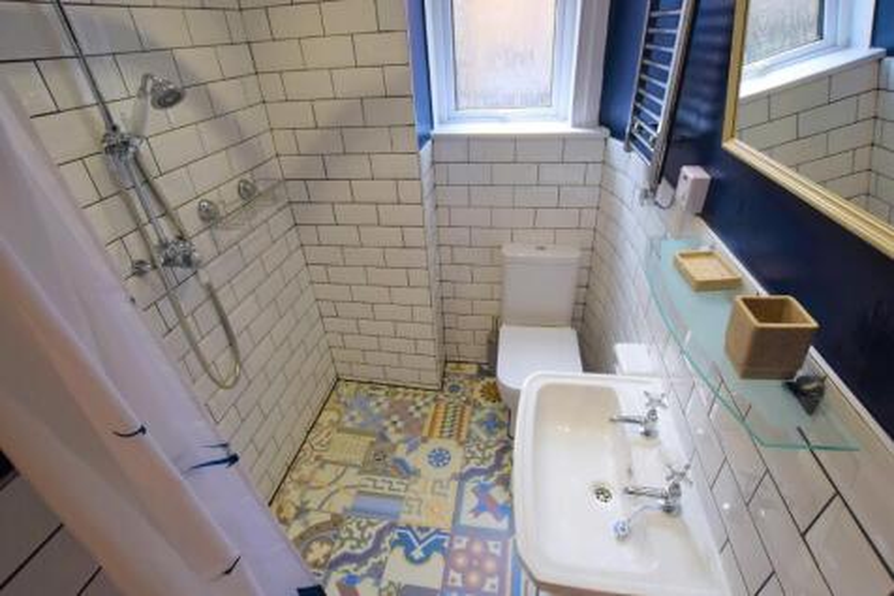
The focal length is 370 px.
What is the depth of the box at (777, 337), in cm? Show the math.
Endpoints: (726, 328), (818, 328)
Actual span ≈ 15.2 cm
Span in pixels = 818 - 726 = 92 px
Distance from the camera = focal length * actual span / span in pixels = 370 * 15.2 / 92 = 61.1 cm
